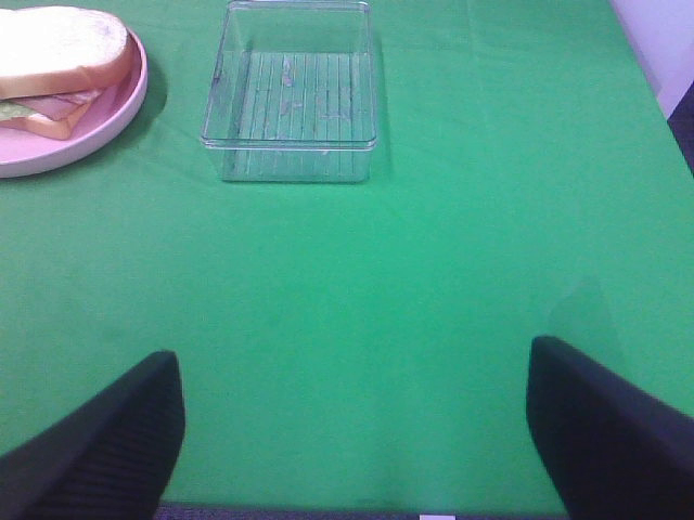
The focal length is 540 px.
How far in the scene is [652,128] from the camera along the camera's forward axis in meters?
0.488

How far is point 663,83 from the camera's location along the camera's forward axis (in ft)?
2.039

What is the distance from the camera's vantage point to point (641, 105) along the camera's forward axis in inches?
19.96

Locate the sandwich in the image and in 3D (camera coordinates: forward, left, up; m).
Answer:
[60, 61], at (0.446, 0.233, 0.146)

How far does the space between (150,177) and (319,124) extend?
0.149 m

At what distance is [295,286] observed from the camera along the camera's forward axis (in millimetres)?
381

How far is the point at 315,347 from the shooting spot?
0.354m

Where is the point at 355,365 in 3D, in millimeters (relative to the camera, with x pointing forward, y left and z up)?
(348, -5, -80)

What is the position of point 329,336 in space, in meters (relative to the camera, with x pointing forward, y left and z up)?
(0.359, 0.012, -0.064)

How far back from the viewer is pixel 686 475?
0.069 m

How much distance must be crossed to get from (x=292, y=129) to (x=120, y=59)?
153mm

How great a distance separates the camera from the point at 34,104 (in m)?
0.439

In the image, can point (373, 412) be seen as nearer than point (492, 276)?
Yes

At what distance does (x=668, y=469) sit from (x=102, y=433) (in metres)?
0.081

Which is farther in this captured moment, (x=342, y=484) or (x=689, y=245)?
(x=689, y=245)

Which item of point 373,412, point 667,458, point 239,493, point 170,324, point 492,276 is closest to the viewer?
point 667,458

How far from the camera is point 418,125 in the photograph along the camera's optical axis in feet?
1.586

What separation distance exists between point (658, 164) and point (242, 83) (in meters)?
0.372
